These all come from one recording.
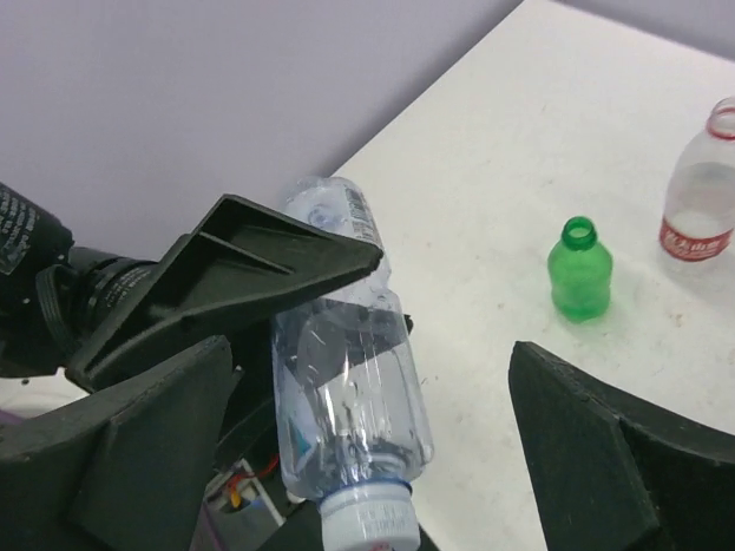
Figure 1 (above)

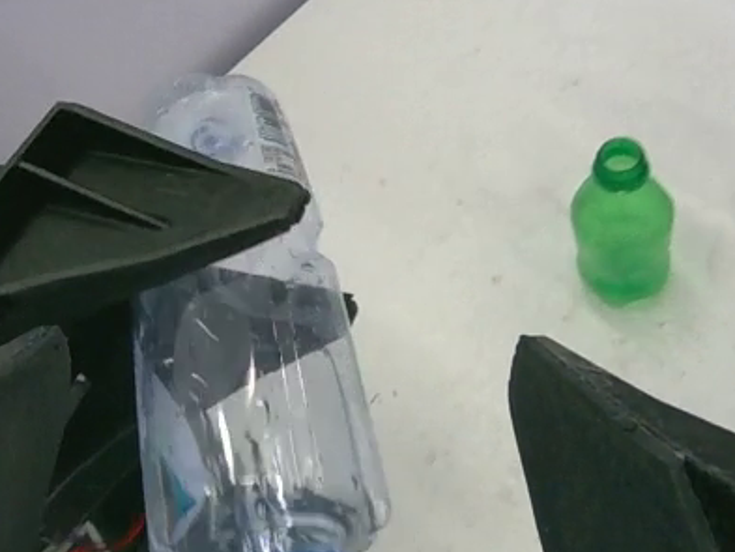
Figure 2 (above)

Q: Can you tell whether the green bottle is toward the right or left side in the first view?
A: right
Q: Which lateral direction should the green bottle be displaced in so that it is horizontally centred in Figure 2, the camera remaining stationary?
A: left
